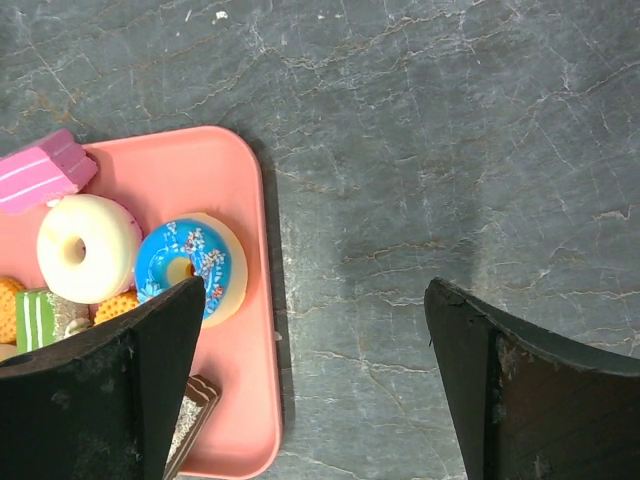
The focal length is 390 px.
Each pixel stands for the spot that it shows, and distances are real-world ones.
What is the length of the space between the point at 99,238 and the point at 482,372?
8.71 inches

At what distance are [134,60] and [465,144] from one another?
8.60 inches

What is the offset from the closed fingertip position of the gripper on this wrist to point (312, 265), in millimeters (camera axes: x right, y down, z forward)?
(-1, -3, 88)

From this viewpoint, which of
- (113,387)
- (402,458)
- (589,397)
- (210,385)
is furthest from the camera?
(210,385)

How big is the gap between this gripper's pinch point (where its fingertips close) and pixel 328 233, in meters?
0.09

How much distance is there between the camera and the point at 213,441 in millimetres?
258

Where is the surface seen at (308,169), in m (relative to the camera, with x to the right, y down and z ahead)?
(-0.006, -0.043, 0.234)

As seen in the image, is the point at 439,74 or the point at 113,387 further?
the point at 439,74

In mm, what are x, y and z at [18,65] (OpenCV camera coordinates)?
(-218, -128, 283)

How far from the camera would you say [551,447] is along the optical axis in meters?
0.07

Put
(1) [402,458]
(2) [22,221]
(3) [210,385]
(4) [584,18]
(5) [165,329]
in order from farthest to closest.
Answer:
(2) [22,221], (3) [210,385], (1) [402,458], (4) [584,18], (5) [165,329]

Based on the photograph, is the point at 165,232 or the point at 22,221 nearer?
the point at 165,232

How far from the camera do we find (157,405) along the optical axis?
108 mm

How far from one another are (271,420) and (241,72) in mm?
218

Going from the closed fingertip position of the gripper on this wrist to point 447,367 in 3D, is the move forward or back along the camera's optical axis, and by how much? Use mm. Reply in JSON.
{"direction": "back", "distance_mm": 23}

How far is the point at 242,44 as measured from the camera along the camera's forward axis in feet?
0.78

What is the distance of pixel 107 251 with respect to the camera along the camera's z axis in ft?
0.76

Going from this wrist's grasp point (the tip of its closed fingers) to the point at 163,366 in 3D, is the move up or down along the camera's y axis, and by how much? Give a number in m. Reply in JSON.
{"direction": "down", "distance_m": 0.018}

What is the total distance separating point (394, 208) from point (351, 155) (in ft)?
0.13

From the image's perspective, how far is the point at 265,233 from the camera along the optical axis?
0.758ft

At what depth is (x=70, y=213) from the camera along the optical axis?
0.24 m

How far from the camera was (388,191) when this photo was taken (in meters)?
0.22

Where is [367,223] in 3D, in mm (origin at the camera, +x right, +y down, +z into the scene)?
(28, -10, 227)

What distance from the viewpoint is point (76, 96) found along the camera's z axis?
0.892 feet

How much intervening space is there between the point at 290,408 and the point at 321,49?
219 millimetres

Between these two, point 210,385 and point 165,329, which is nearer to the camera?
point 165,329

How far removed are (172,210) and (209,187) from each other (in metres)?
0.03
